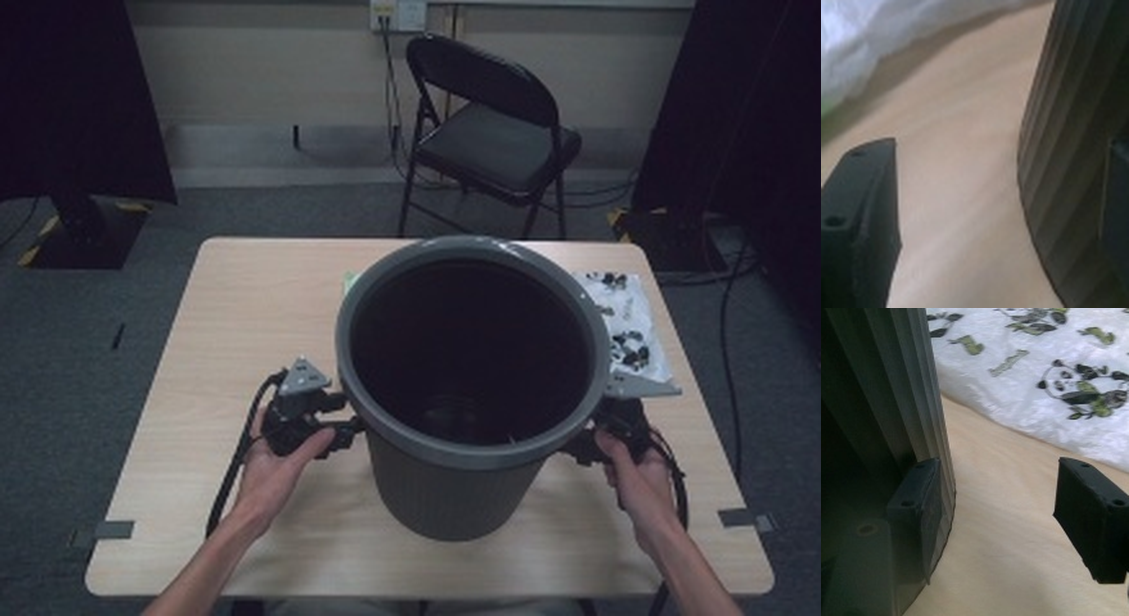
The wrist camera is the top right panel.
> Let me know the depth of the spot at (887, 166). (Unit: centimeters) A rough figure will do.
9 centimeters or so.
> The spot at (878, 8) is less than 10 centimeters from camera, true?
No
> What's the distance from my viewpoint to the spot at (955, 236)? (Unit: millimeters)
I'd say 172 millimeters.
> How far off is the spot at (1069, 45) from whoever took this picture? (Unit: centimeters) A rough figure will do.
Maybe 13 centimeters.
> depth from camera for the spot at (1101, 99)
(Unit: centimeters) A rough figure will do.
About 10 centimeters.
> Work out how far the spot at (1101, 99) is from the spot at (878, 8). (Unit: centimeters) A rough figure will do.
Somewhere around 11 centimeters.
